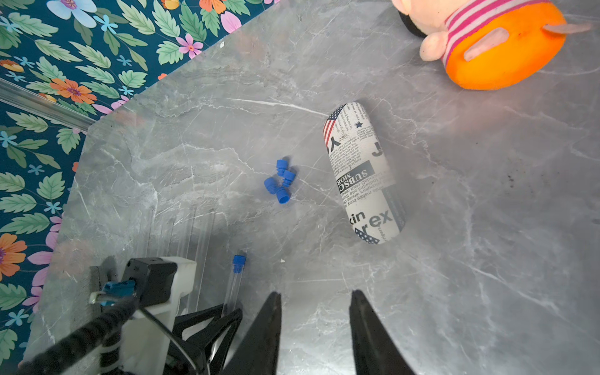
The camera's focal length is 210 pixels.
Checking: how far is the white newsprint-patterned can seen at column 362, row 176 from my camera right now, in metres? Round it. 0.22 m
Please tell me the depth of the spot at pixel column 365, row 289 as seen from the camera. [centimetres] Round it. 22 cm
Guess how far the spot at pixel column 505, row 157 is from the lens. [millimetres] 203 mm
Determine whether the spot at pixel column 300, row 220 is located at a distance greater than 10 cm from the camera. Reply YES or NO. YES
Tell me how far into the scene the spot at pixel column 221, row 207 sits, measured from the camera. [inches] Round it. 13 in
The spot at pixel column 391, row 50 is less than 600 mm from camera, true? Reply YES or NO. YES
